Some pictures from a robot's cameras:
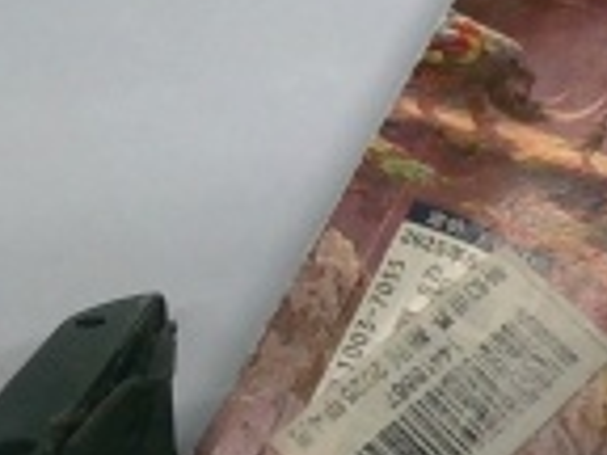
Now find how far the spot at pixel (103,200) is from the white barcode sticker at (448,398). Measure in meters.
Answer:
0.055 meters
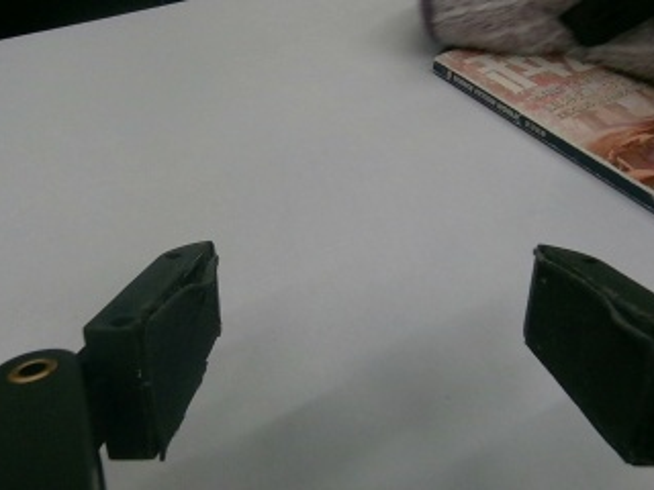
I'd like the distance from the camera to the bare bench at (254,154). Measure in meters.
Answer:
0.202 meters
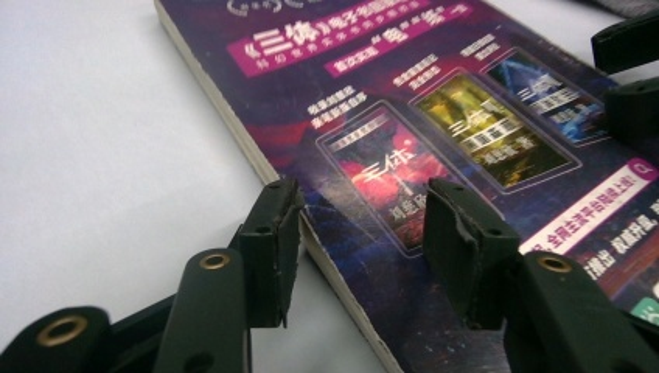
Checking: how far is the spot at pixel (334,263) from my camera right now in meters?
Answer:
0.101 meters
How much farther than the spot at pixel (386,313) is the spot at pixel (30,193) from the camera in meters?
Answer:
0.024 meters
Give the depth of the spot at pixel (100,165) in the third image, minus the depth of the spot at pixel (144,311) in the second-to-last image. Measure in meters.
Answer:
0.059 meters
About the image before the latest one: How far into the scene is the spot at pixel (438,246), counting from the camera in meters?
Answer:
0.158 meters
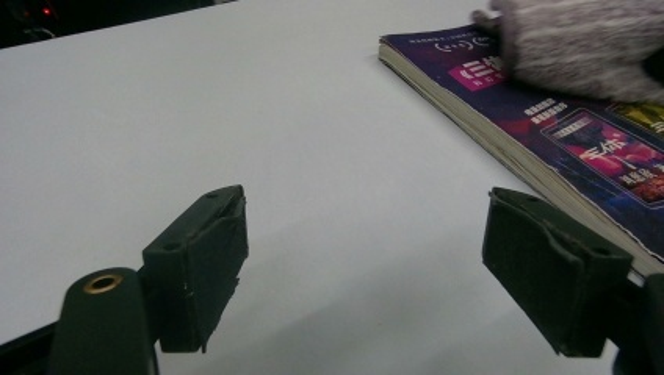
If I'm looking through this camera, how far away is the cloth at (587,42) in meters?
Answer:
0.181 meters
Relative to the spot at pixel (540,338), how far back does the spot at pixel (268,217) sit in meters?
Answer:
0.041 meters
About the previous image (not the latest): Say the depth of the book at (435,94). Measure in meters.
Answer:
0.155 meters
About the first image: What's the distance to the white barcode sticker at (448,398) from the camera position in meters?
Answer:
0.107 meters
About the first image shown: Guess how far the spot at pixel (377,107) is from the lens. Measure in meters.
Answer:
0.140 meters
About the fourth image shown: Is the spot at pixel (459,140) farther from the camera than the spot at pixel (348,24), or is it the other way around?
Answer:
the spot at pixel (348,24)
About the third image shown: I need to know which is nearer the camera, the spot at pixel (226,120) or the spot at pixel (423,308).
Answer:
the spot at pixel (423,308)
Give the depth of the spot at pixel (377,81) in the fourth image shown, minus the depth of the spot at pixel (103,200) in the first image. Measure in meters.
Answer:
0.101 meters
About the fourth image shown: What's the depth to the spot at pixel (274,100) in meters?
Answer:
0.219 meters
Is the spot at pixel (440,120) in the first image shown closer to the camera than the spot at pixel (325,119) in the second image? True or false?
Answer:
true
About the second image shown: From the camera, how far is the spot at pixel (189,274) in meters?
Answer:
0.083 meters
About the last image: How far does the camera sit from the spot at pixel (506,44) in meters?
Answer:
0.194 meters
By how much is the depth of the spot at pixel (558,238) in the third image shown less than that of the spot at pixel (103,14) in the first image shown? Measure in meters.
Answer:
0.031 meters
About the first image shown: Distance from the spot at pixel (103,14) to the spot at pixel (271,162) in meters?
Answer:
0.038 meters
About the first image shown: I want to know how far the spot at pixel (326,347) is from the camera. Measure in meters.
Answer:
0.110 meters
